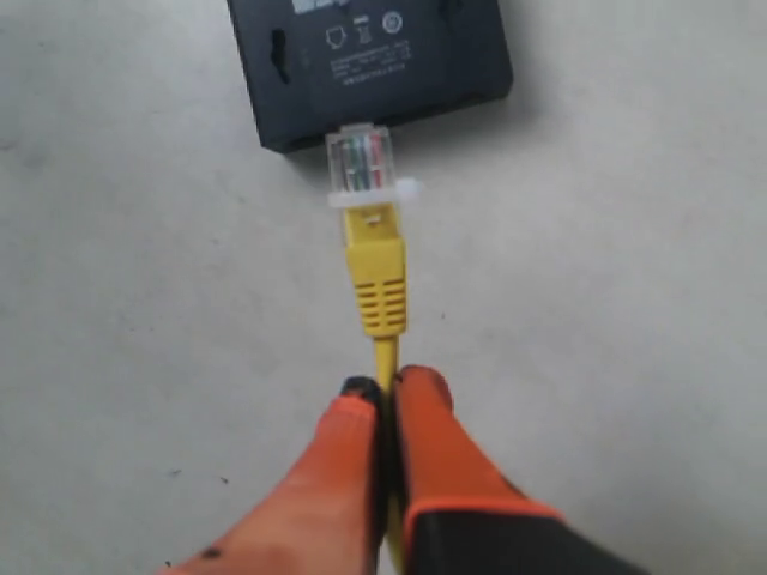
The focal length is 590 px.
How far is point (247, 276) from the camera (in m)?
0.219
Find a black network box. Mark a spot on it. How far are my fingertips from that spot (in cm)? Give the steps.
Where the fingertips would meet: at (389, 429), depth ~ 12.0 cm
Black network box: at (328, 65), depth ~ 18.5 cm
Forward = object depth - fingertip depth = 18.5 - 12.0 = 6.5 cm
Right of the fingertips ~ -1.8 cm
Down from the fingertips ~ -9.6 cm
Straight-line distance = sqrt(forward**2 + right**2 + down**2) = sqrt(6.5**2 + (-1.8)**2 + (-9.6)**2) = 11.7 cm
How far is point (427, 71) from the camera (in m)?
0.182
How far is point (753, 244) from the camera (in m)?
0.197
